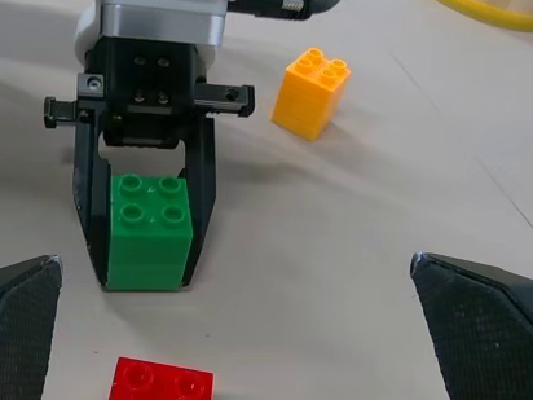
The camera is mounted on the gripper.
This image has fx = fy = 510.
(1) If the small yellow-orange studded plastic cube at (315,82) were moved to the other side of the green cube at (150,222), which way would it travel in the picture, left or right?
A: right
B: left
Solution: B
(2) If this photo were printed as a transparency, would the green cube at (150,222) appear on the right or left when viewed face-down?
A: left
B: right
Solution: B
